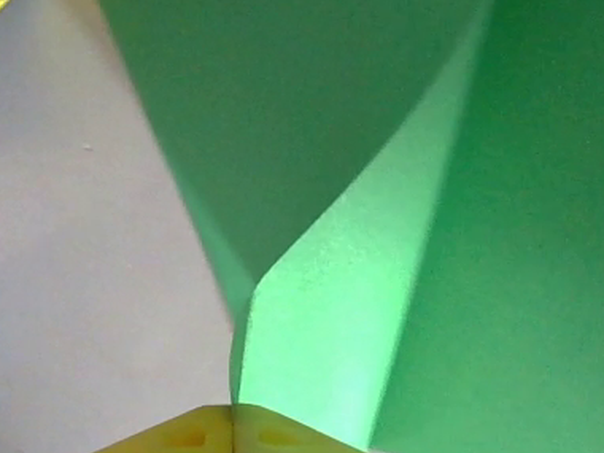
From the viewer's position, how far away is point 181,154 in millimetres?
139

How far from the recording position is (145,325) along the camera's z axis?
7.13 inches

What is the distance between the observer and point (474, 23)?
9.3 cm

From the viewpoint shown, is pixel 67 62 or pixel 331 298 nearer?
pixel 331 298

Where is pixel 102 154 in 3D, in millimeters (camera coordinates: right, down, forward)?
(-51, -18, 155)

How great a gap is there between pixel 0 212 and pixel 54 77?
0.072 meters

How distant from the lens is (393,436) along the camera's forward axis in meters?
0.143

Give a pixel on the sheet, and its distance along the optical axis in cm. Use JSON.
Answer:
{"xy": [353, 309], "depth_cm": 12.4}

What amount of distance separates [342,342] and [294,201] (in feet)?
0.097

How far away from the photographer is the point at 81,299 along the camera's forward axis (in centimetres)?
19.7

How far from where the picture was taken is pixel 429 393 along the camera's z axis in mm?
131

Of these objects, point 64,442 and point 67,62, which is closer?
point 67,62

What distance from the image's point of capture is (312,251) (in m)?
0.119

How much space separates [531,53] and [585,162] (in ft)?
0.057

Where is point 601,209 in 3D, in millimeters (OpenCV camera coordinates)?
(43, -3, 95)

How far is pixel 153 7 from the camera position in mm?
123
